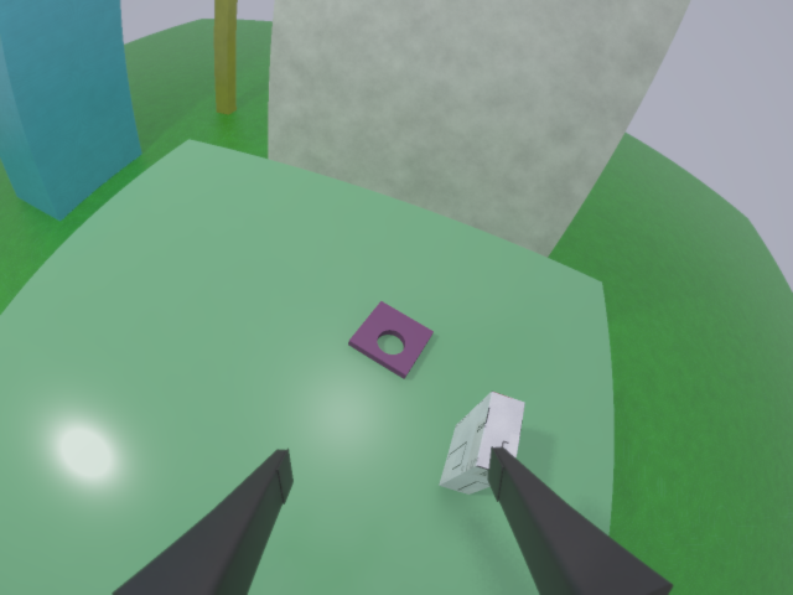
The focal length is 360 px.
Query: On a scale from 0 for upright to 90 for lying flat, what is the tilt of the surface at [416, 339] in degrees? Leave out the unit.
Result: 90
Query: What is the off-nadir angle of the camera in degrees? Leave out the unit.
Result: 40
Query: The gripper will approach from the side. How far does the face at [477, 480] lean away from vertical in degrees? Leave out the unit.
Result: 0
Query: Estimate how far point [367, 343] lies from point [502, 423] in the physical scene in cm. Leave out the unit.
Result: 15.2
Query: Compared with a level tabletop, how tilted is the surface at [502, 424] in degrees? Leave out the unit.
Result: 0
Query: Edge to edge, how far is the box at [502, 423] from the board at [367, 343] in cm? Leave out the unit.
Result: 6.5
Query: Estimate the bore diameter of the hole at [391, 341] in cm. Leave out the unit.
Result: 2.8
